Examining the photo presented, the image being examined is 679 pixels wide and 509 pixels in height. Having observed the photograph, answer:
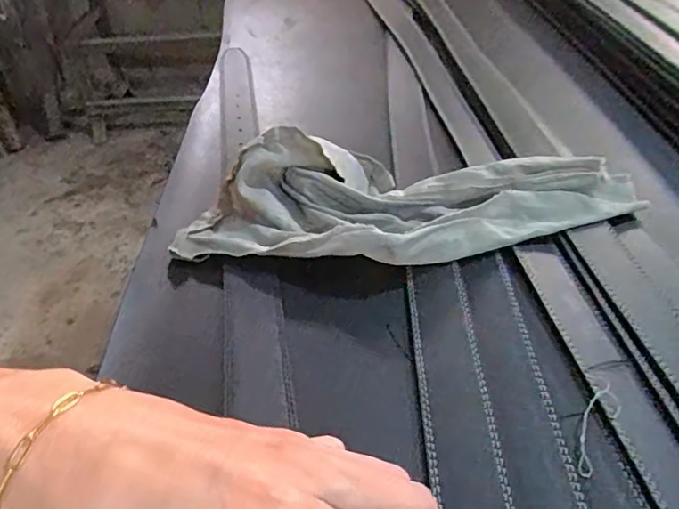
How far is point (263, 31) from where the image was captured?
2.350 ft

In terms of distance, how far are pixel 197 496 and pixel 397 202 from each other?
25.6 cm

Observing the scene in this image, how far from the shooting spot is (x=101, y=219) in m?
1.867

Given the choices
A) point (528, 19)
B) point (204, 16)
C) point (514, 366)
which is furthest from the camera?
point (204, 16)

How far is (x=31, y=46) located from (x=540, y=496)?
278.9cm

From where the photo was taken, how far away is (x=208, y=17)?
231.9 centimetres

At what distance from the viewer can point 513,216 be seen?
1.167 feet

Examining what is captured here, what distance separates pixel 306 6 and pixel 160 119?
5.853 feet

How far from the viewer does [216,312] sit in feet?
1.070

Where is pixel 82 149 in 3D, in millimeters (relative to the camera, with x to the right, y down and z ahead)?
(-1044, -425, 2253)

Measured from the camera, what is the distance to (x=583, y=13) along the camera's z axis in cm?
69.3

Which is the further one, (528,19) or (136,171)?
(136,171)

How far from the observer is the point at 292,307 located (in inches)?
12.60

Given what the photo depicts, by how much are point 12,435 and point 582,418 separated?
22.3 cm

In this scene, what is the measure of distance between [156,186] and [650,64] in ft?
5.602

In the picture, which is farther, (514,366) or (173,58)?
(173,58)

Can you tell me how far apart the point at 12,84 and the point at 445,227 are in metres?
2.600

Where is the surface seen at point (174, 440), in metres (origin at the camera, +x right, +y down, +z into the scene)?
(-0.050, 0.056, 0.167)

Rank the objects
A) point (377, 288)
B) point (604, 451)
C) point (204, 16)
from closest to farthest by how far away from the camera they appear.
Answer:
1. point (604, 451)
2. point (377, 288)
3. point (204, 16)

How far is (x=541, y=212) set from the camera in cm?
35.9

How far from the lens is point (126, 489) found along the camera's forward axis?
15.5cm

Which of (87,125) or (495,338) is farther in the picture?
(87,125)

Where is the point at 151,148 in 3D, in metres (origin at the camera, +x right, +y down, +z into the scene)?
(-0.735, -0.415, 2.164)
